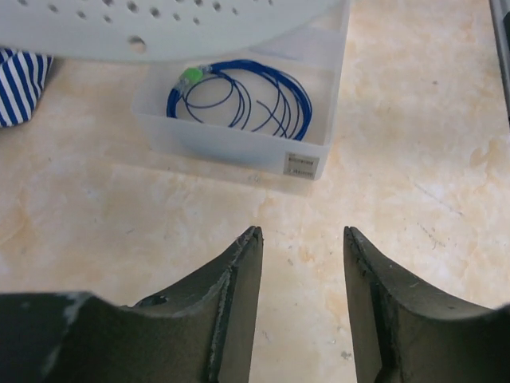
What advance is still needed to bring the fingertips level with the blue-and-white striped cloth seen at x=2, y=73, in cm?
20.3 cm

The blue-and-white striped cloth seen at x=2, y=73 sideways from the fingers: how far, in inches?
Left 10.9 in

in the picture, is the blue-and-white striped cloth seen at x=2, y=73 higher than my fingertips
Yes

